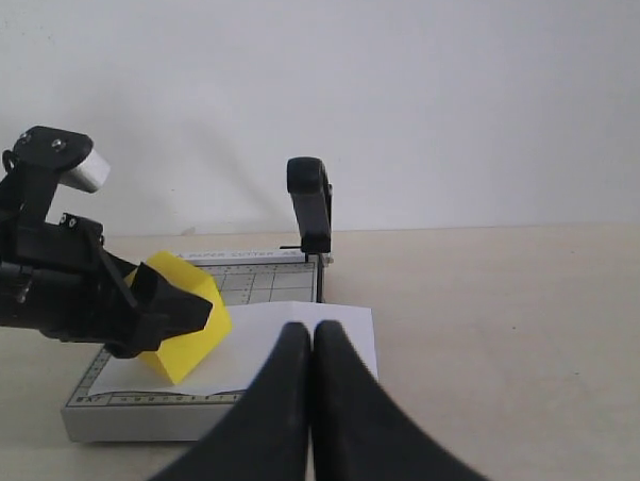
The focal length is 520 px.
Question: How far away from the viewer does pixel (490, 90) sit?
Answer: 605 mm

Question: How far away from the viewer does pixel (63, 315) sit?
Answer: 299 mm

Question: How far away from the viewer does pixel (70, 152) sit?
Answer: 289 mm

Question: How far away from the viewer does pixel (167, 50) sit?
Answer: 605 mm

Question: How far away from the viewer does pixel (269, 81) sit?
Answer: 614 mm

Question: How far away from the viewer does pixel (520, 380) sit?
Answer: 438 mm

